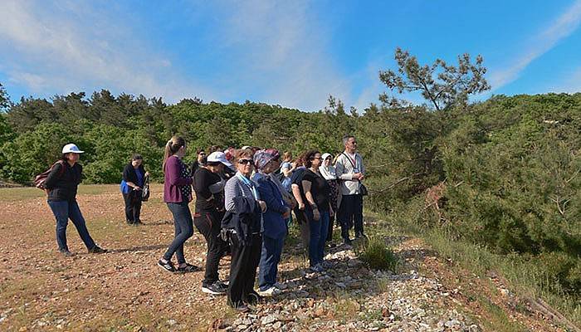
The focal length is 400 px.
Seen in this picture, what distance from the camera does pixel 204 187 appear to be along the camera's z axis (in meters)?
4.24

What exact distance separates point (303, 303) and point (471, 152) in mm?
8964

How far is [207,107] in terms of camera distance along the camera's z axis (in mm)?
65750

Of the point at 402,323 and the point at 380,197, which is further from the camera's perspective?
the point at 380,197

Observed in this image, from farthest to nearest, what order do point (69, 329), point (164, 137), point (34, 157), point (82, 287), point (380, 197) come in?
point (164, 137) > point (34, 157) > point (380, 197) > point (82, 287) > point (69, 329)

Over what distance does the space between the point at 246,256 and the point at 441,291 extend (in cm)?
238

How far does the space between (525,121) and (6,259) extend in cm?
1835

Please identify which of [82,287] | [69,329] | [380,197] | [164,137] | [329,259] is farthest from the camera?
[164,137]

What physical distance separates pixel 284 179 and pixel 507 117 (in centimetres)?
1205

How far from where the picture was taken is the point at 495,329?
12.3 feet

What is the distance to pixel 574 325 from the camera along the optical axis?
4641 millimetres

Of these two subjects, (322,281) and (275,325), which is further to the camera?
(322,281)

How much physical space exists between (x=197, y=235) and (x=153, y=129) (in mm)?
43292

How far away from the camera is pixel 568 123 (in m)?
23.4

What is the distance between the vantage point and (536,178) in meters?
8.45

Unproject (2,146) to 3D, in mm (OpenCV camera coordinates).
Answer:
(-21314, -1446, 29328)

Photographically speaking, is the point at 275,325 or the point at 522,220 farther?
the point at 522,220

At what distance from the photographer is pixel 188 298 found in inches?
169

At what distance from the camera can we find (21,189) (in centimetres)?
2000

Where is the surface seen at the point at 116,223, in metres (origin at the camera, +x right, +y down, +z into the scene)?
(-3.87, 1.28, 8.80)

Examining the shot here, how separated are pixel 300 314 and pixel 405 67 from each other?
13.8 metres

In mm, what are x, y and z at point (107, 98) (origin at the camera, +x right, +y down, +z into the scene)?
(-28601, -10571, 61844)

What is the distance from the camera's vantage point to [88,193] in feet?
55.9
